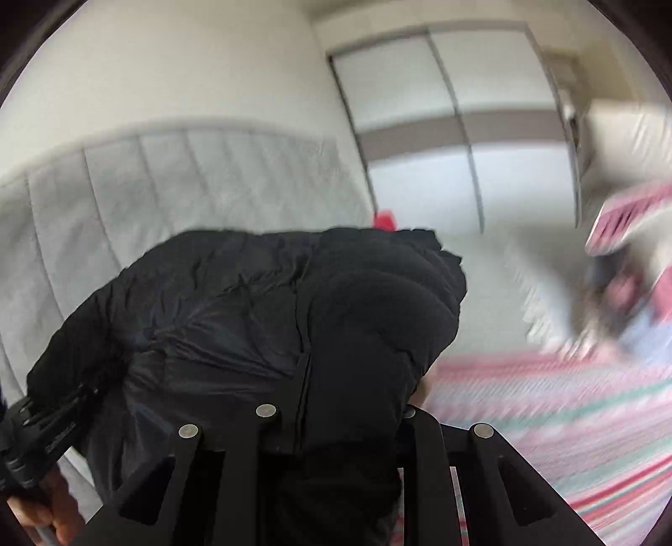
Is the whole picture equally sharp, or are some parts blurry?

No, the nearby gripper and dark fabric are fairly clear, while the room behind them is blurry.

the depth at point [360, 173]? (in m) Tell me briefly.

1.92 meters.

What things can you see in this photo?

I can see a black garment, black gripper parts, part of a hand, a grey padded headboard, a striped bed cover, pillows and a white wardrobe with a grey band.

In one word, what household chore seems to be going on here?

Laundry

